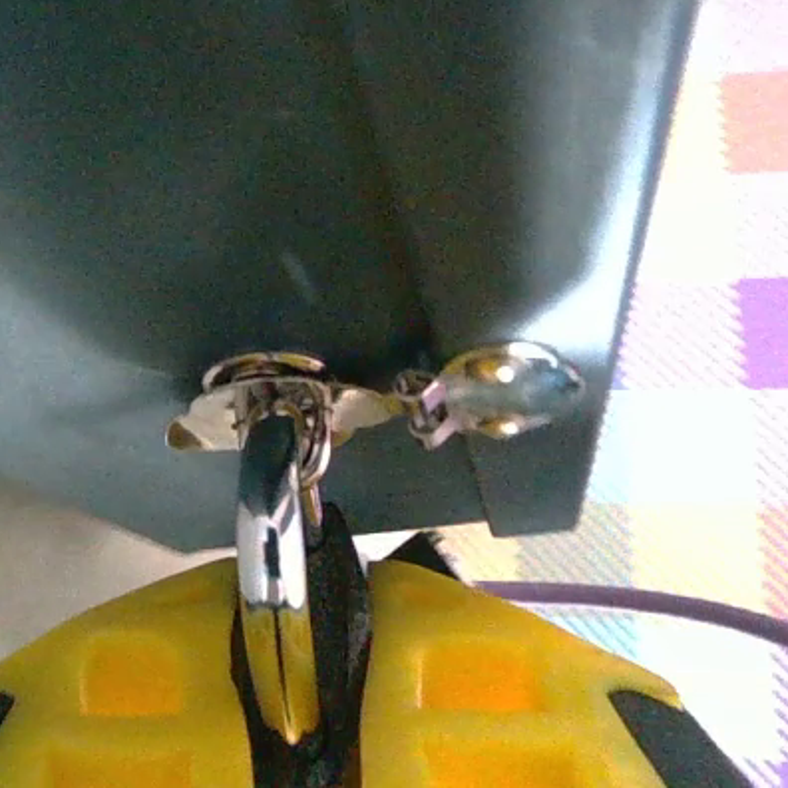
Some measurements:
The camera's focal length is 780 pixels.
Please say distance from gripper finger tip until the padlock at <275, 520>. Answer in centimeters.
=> 3.0 centimeters
